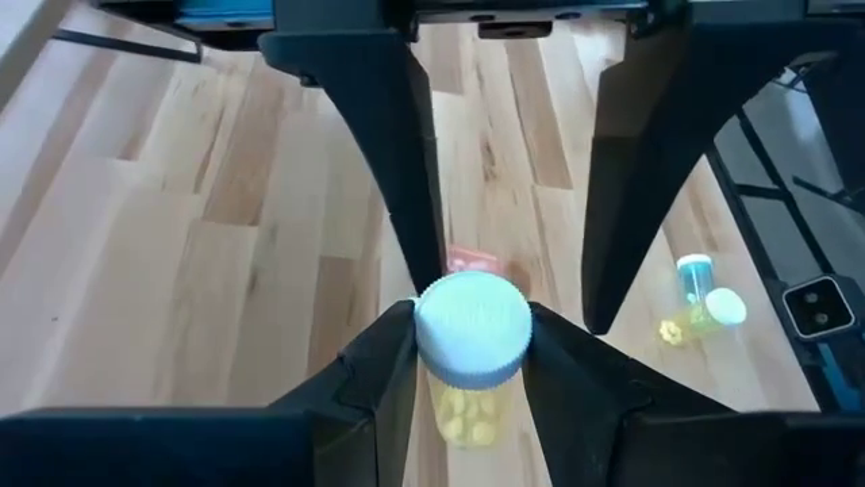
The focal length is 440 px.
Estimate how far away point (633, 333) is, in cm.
34.2
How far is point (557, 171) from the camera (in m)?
0.412
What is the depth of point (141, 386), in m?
0.242
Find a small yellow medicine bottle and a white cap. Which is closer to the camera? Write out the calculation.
Small yellow medicine bottle: at (473, 313), depth ≈ 9.2 cm
White cap: at (725, 305), depth ≈ 30.1 cm
Comparison: 9.2 < 30.1
Answer: small yellow medicine bottle
